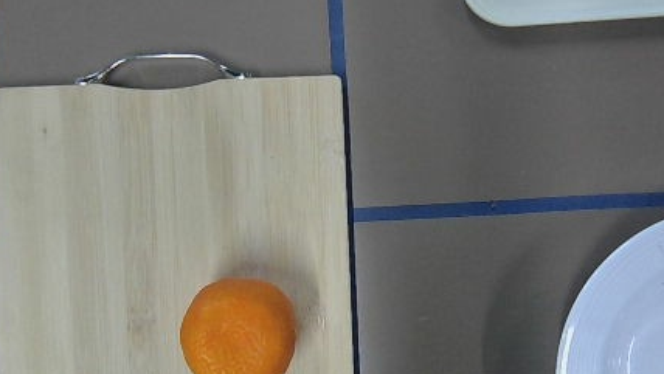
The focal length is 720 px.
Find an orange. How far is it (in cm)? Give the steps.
Pixel: (238, 325)
Endpoints: (180, 336), (295, 336)
Span in the image = 295 − 180 = 115 px
Actual span ≈ 6.9 cm
Depth = focal length × actual span / span in the image = 720 × 6.9 / 115 = 43.2 cm
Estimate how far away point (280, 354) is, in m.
0.433
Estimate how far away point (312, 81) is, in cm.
47.9
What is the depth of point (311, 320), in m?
0.489
